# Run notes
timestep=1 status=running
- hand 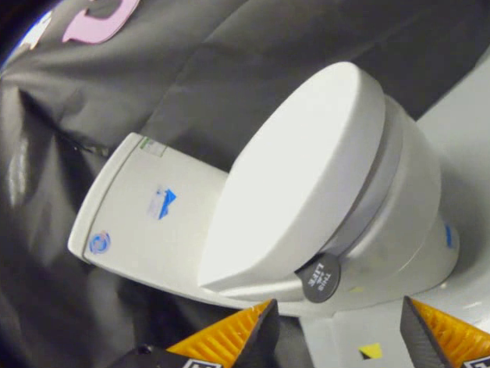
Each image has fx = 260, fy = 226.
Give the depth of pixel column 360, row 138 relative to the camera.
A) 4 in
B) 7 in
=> B
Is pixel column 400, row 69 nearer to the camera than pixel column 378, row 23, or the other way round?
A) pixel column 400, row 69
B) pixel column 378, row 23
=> B
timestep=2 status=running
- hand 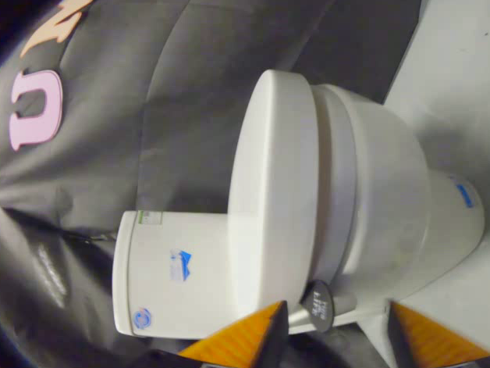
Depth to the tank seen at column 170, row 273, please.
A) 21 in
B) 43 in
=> A
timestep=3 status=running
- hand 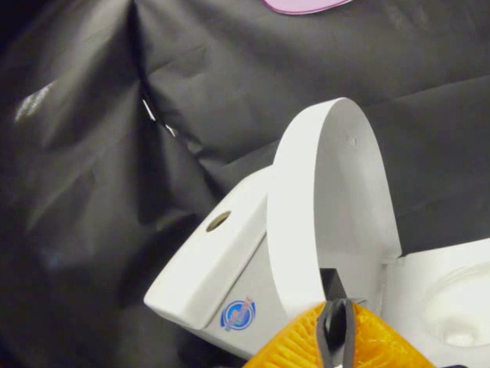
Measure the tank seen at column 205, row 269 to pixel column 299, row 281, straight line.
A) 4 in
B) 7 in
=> B
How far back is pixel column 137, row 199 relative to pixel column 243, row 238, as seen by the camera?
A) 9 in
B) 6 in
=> B
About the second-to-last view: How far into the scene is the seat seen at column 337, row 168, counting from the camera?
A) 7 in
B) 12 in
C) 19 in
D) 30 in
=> A
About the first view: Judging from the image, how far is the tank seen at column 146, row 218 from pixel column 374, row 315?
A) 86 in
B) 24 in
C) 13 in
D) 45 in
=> B
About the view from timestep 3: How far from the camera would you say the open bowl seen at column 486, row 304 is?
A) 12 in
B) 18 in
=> A
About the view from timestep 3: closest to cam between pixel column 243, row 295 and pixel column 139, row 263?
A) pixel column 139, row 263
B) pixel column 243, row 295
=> B
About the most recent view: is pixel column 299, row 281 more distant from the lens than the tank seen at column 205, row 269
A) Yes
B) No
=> B
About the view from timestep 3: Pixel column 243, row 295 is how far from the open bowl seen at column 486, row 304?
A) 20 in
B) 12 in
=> A
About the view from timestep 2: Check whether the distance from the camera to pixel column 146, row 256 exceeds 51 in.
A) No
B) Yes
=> A
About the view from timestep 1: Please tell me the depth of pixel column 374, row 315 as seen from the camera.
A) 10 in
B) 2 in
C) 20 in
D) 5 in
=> C
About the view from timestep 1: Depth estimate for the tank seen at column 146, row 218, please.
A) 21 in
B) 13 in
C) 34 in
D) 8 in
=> A
